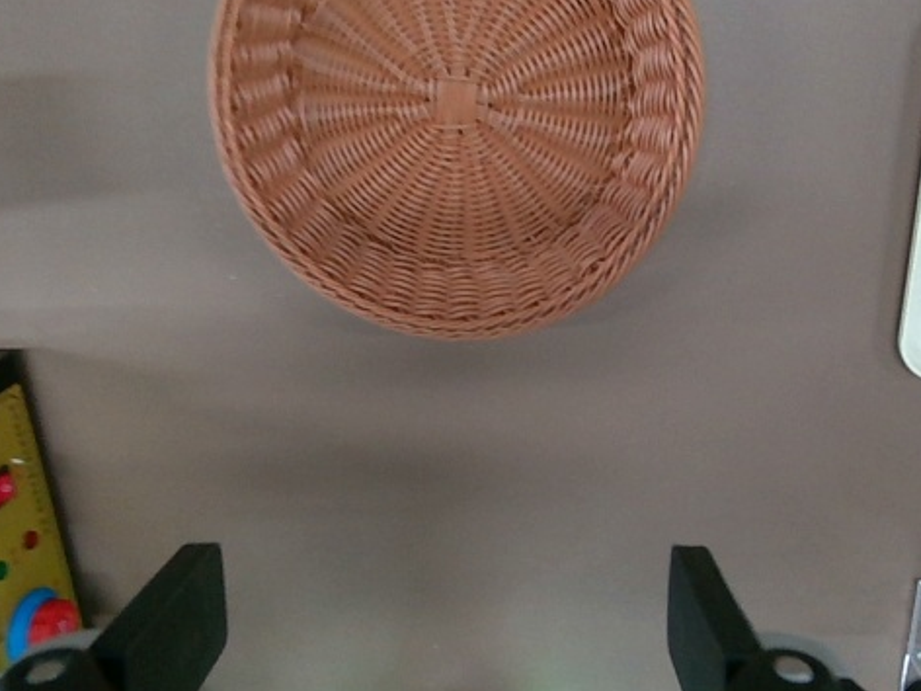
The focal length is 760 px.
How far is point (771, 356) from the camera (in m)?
0.551
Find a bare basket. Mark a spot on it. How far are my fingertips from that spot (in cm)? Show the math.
Where the fingertips would meet: at (452, 557), depth ≈ 16.3 cm
Bare basket: at (272, 32), depth ≈ 46.2 cm
Ahead = object depth - fingertip depth = 46.2 - 16.3 = 29.9 cm
Right of the fingertips ≈ -13.3 cm
Down from the fingertips ≈ -22.6 cm
Distance = √(ahead² + right² + down²) = √(29.9² + (-13.3)² + (-22.6)²) = 39.8 cm
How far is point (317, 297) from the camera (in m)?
0.545
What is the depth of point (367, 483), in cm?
59.5
